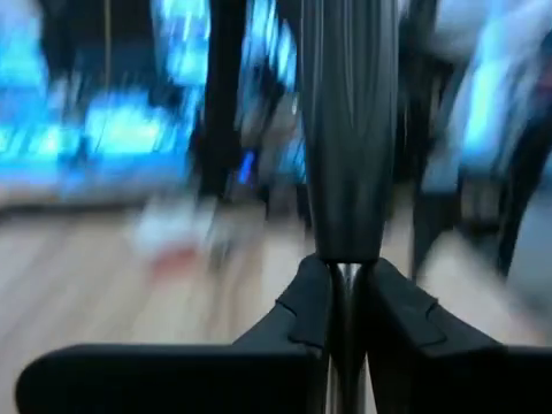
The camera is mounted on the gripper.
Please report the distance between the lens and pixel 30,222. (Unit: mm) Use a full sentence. In camera coordinates, pixel 30,222 has a depth of 604 millimetres.
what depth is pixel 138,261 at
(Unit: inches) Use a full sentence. The distance from the camera to pixel 138,261 is 18.7 inches.
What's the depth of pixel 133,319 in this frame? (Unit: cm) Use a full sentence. The camera sees pixel 133,319 at a depth of 37.7 centimetres.
